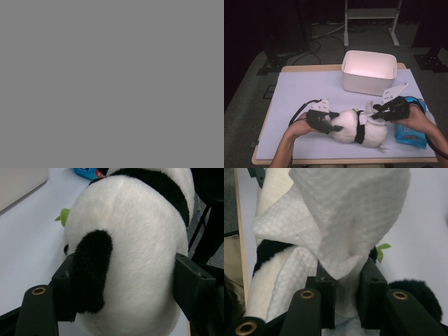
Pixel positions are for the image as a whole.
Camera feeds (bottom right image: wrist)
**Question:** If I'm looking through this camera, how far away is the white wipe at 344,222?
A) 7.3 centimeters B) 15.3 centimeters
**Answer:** A

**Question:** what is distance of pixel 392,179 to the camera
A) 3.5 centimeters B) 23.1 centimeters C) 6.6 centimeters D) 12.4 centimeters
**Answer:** C

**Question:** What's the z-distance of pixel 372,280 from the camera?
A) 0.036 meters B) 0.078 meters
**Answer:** B

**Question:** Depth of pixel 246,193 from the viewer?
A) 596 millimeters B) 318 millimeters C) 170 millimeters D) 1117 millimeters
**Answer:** B

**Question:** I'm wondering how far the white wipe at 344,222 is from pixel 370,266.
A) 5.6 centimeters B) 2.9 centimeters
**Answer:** B

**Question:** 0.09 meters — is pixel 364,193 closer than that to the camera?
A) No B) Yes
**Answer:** B

